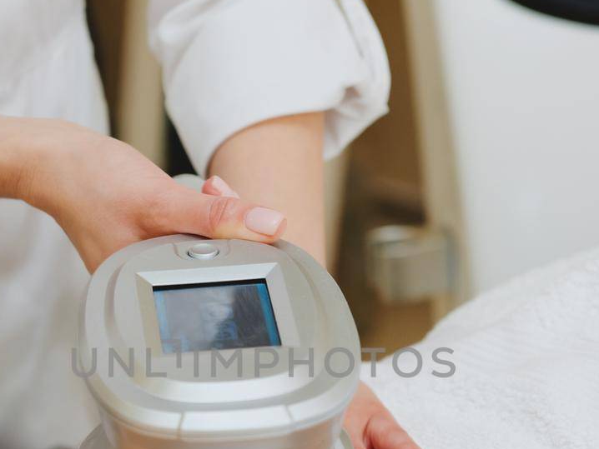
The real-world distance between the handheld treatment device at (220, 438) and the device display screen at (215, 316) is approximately 75 millimetres.
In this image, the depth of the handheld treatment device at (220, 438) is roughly 792 millimetres.
